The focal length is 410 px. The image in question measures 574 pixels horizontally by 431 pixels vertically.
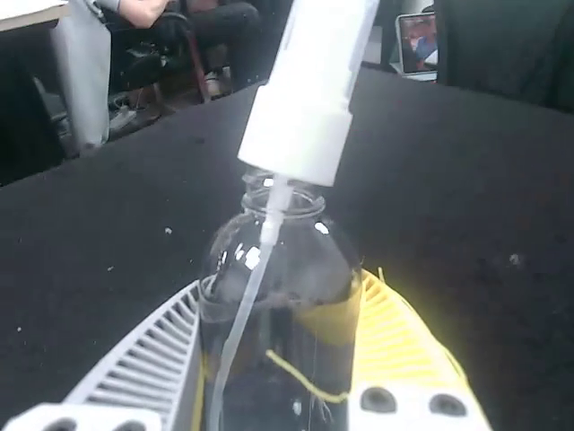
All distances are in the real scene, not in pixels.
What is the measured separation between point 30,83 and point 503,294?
1.165 metres

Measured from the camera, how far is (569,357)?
0.179m

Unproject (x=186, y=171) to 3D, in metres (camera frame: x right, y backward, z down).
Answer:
(-0.072, -0.323, -0.031)

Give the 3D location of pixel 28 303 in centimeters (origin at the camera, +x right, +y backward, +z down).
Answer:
(-13.7, -22.5, 5.1)

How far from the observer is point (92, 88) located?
1.255 metres

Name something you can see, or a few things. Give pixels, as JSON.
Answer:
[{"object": "clear plastic bottle", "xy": [300, 260]}]

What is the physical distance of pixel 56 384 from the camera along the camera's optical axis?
18.4 centimetres

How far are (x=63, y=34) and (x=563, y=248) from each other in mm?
1261

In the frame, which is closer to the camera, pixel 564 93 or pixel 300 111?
pixel 300 111

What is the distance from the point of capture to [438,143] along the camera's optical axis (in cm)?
33.7

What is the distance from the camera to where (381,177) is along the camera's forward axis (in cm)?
30.2

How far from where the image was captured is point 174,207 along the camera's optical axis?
285 mm

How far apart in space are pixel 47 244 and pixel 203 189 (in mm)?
107

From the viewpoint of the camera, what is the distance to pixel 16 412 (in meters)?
0.175

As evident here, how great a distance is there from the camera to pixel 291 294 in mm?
94

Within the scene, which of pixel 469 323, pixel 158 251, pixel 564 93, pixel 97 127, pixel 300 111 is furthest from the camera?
pixel 97 127

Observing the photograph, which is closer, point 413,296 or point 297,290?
point 297,290

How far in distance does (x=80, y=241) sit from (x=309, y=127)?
22.3 centimetres
